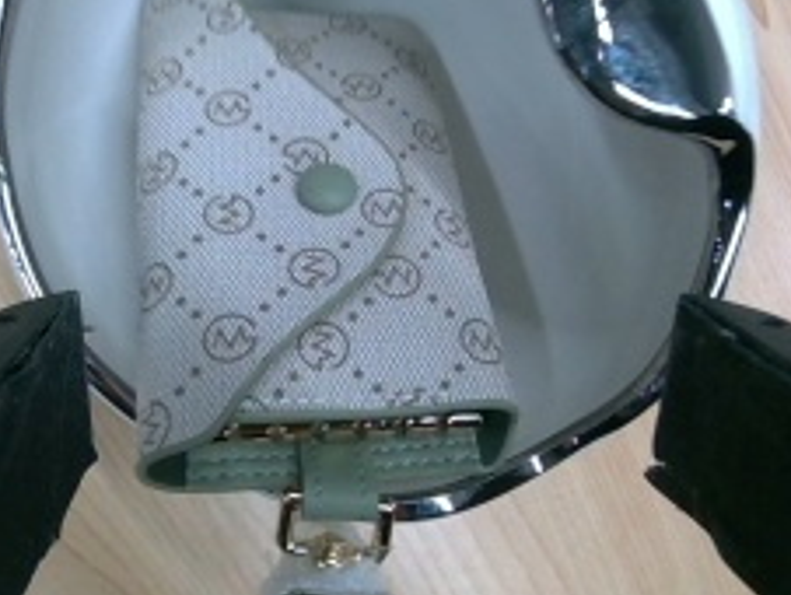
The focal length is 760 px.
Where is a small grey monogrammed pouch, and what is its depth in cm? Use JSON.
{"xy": [316, 299], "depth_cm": 12.2}
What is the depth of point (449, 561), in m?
0.23
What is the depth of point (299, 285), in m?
0.12
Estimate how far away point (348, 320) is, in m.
0.12
